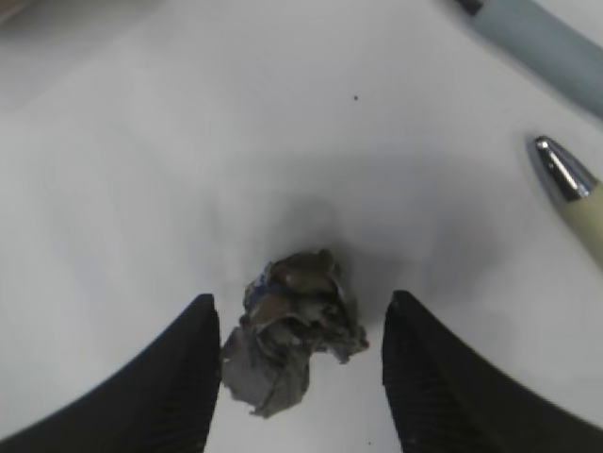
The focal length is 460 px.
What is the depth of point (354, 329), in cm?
12.3
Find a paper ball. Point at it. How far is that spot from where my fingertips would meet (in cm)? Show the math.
Where the fingertips would meet: at (299, 305), depth ≈ 12.1 cm
Paper ball: at (293, 341), depth ≈ 11.2 cm
Forward = object depth - fingertip depth = 11.2 - 12.1 = -0.9 cm
Right of the fingertips ≈ -0.1 cm
Down from the fingertips ≈ 0.6 cm
Distance = √(forward² + right² + down²) = √((-0.9)² + (-0.1)² + 0.6²) = 1.1 cm
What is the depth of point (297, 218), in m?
0.13
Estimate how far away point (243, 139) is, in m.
0.12
